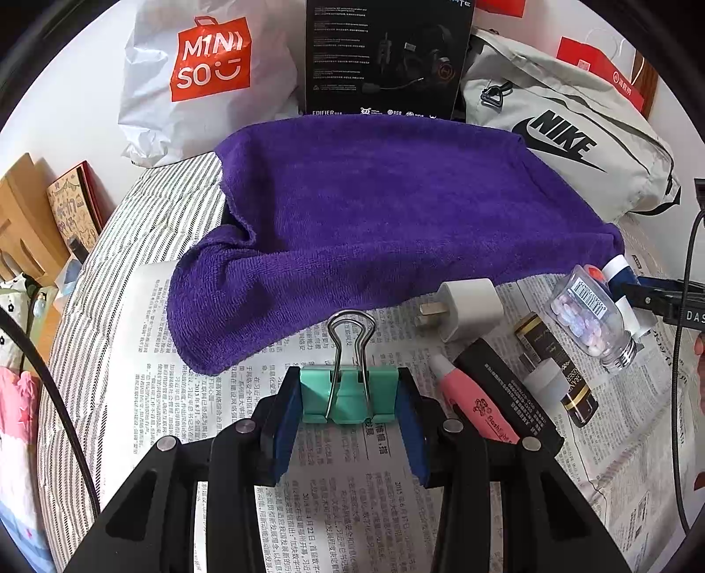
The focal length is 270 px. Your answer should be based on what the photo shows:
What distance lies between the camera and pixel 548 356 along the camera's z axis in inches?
4.89

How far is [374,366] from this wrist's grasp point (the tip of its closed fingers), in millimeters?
14

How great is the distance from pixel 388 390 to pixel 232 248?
0.099 meters

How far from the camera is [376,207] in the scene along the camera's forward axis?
0.631 feet

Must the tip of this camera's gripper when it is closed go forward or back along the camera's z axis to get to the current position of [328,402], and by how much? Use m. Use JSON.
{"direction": "back", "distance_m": 0.022}

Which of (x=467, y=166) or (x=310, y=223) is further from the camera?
(x=467, y=166)

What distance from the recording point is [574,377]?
115 millimetres

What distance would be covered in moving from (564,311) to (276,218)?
0.214 m

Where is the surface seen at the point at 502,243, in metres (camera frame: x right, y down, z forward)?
(0.088, -0.036, 0.135)

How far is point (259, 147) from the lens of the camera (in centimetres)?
21.5

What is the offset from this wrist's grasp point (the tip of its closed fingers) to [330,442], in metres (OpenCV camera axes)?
(-0.008, 0.026, -0.021)

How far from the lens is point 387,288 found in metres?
0.137

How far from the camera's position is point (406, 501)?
93 millimetres

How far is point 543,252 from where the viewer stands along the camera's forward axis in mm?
147

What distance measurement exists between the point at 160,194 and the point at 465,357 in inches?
12.19

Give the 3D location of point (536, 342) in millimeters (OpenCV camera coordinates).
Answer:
(110, 21, 131)

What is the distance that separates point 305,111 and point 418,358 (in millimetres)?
350

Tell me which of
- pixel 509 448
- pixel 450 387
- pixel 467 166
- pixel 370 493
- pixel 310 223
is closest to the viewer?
pixel 509 448

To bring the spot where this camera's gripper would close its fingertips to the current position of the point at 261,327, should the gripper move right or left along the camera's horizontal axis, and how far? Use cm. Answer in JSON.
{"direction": "left", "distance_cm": 4.3}

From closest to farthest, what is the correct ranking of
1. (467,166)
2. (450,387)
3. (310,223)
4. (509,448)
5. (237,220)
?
1. (509,448)
2. (450,387)
3. (237,220)
4. (310,223)
5. (467,166)

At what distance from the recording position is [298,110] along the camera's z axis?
0.295 m

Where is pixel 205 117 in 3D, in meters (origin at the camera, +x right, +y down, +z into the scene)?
(-0.155, -0.206, 0.210)

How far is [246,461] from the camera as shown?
6.1 cm

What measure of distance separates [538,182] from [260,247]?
1.018ft

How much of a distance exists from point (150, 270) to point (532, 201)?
1.166 ft

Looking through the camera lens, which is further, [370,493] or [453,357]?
[453,357]

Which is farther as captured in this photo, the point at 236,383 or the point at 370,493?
the point at 236,383
